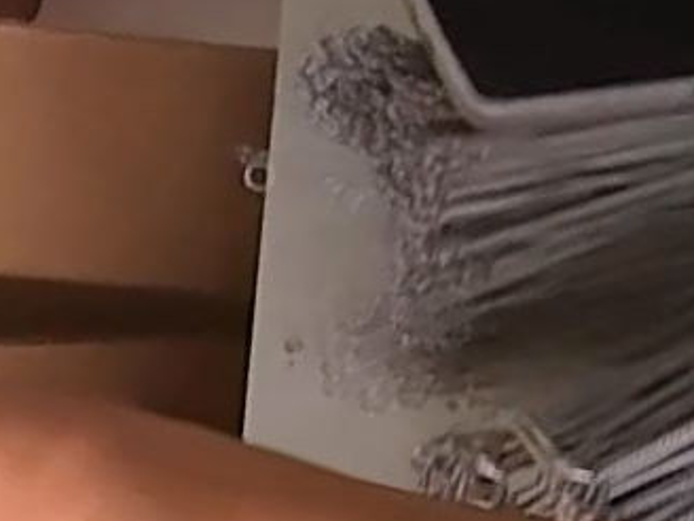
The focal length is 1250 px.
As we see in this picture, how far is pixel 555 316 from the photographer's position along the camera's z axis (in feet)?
1.293

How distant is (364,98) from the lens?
18.03 inches

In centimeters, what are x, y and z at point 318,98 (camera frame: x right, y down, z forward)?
(-1.1, -6.0, 46.8)

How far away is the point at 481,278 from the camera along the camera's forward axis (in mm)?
390

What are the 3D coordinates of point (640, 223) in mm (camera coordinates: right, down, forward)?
(95, -12, 405)

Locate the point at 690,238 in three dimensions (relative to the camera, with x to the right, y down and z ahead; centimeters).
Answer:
(11.0, -0.7, 40.2)

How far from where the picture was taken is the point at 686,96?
43.1cm

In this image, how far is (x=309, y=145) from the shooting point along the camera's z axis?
1.585 ft

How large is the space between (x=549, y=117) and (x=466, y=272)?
6.4cm

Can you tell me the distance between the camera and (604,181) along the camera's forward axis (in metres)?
0.414

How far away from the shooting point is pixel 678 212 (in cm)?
40.6

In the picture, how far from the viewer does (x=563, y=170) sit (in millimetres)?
412

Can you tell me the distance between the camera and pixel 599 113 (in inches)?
16.47

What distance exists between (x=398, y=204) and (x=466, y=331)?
0.050 m

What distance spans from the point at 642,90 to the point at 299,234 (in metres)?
0.128
